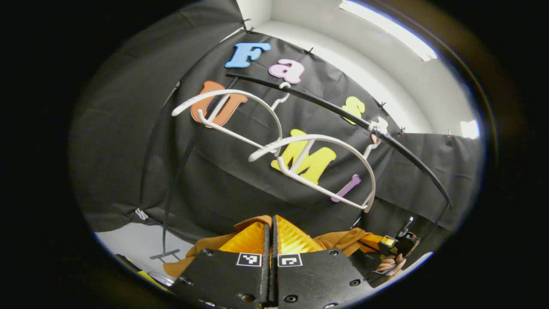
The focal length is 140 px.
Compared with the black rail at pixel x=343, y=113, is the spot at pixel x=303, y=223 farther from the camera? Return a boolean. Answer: True
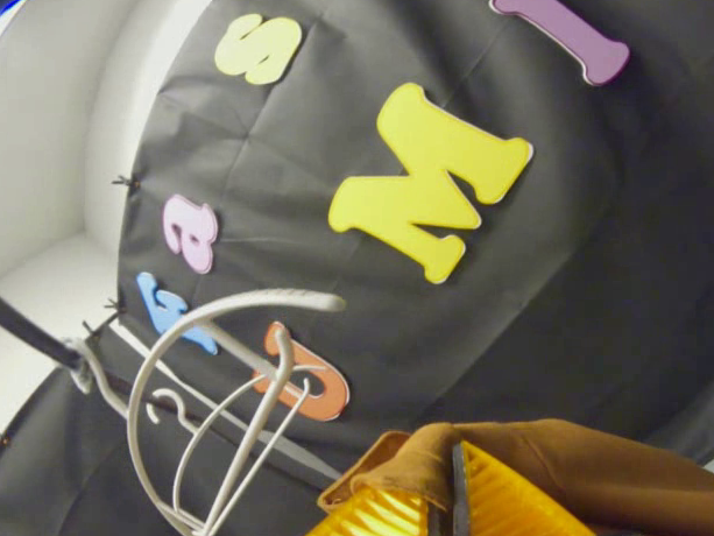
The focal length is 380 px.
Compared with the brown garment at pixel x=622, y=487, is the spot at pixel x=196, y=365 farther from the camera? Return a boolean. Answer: True
